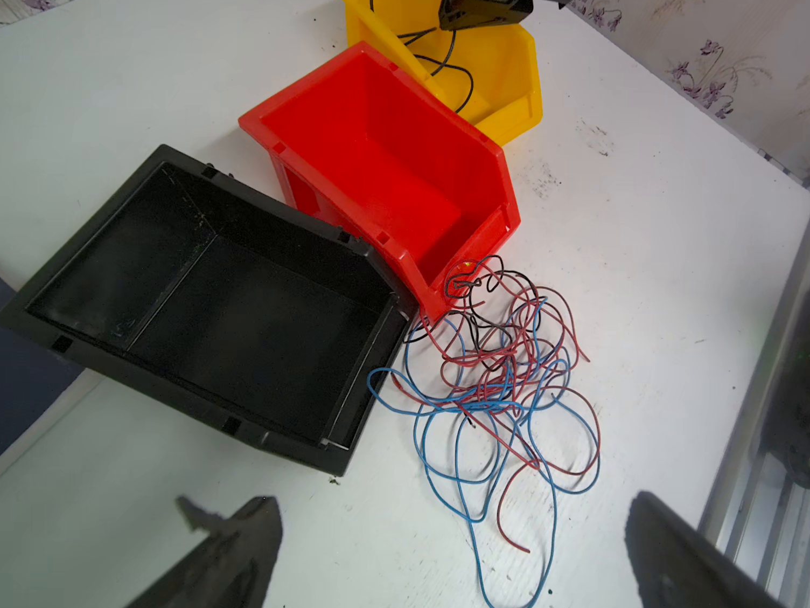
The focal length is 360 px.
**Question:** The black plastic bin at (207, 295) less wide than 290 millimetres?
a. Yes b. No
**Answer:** a

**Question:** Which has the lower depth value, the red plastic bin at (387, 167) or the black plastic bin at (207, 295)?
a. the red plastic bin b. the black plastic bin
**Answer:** b

